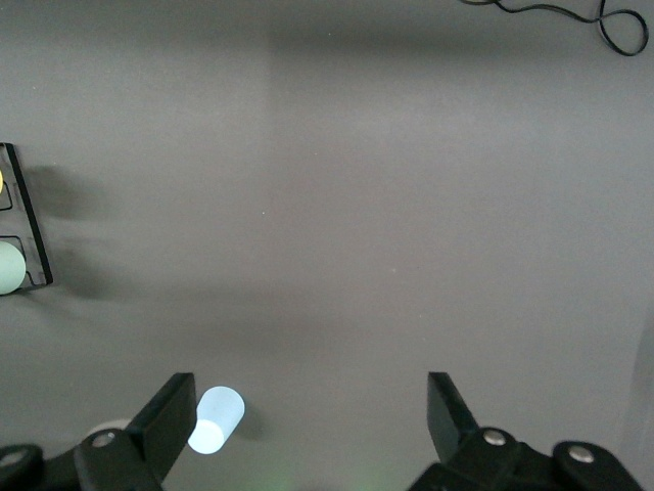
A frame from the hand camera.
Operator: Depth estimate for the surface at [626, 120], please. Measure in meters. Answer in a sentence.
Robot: The camera is separated from the surface at [626, 120] by 0.551 m.
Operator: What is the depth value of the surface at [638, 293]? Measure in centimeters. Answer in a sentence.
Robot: Seen from the camera, the surface at [638, 293] lies at a depth of 59.4 cm.
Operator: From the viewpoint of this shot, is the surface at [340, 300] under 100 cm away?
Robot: yep
